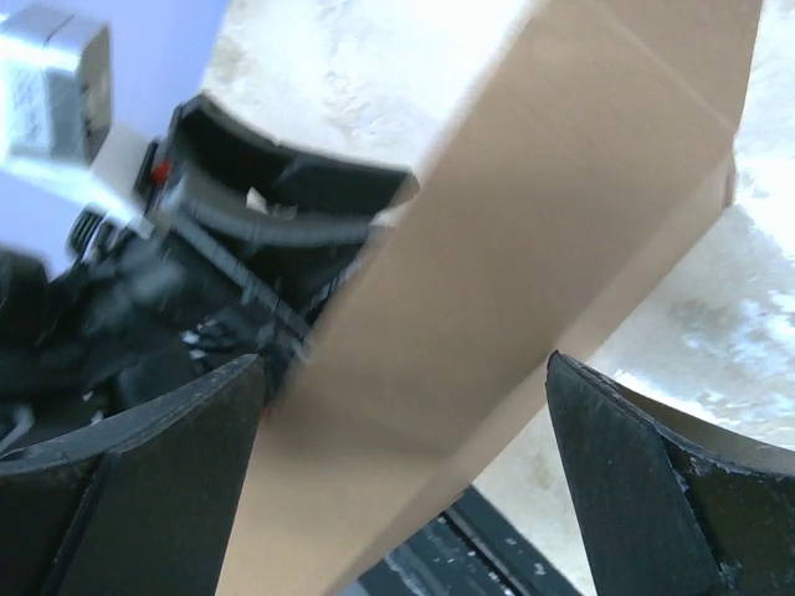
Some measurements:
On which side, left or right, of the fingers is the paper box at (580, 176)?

right

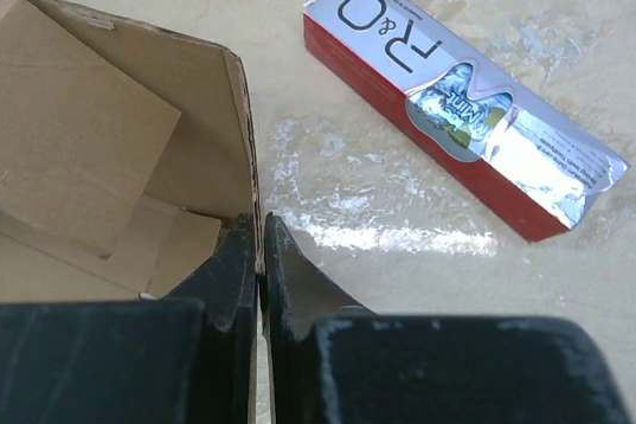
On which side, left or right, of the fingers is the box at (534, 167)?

right

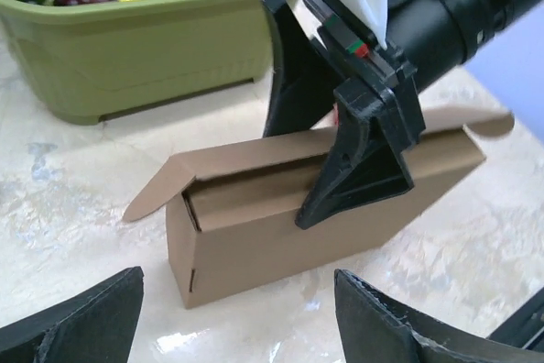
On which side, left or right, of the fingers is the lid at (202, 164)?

left

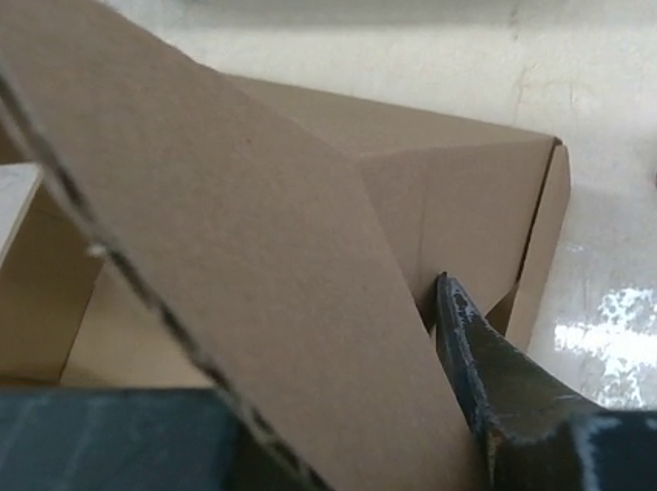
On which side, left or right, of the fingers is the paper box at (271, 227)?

left

